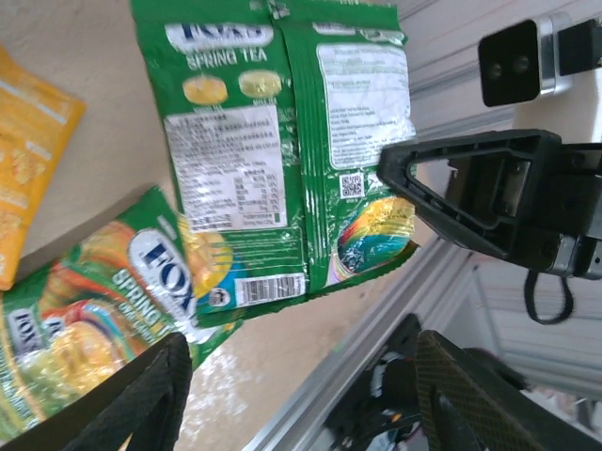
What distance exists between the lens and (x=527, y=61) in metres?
0.194

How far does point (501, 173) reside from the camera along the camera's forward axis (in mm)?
183

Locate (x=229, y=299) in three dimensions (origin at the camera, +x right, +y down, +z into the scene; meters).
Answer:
(-0.035, 0.039, 0.189)

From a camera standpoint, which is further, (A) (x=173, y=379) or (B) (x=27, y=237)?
(B) (x=27, y=237)

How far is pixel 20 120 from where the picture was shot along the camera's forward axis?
0.702 ft

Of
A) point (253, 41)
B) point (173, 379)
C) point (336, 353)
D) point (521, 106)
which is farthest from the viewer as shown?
point (336, 353)

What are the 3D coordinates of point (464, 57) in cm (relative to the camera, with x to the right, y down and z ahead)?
(23.4, -23.2, 50.9)

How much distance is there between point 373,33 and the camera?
17.8cm

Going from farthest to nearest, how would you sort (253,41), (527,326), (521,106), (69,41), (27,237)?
(527,326) → (69,41) → (27,237) → (521,106) → (253,41)

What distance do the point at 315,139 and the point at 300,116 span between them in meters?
0.012

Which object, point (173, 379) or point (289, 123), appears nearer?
point (173, 379)

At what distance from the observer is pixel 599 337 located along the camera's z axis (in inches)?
22.50

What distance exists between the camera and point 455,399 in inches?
2.86

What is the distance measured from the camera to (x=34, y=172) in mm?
217

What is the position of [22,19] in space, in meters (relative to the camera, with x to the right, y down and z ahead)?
(-0.180, -0.134, 0.238)

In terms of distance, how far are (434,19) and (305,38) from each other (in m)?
0.447

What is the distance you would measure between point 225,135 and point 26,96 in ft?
0.482

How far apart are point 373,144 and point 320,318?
0.263m

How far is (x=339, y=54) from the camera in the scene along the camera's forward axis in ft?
0.545

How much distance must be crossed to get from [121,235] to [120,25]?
0.534 ft

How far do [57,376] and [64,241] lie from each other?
0.086 m

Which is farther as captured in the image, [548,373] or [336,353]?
[548,373]

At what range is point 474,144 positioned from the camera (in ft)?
0.583
